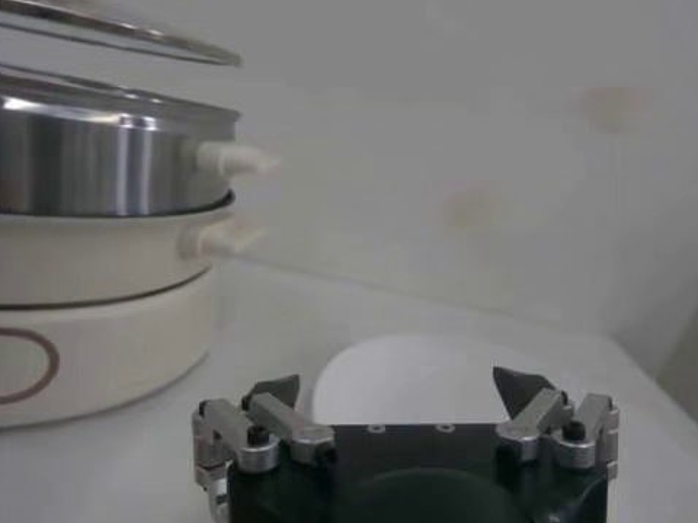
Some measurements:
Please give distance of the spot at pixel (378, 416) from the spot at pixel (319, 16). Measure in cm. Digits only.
53.3
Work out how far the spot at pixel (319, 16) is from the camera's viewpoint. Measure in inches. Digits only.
25.8
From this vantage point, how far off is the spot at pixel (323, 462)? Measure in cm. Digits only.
14.4
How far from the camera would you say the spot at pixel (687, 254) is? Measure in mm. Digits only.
662
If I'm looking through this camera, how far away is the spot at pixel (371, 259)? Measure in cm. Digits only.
72.4
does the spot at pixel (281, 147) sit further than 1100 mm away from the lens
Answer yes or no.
no
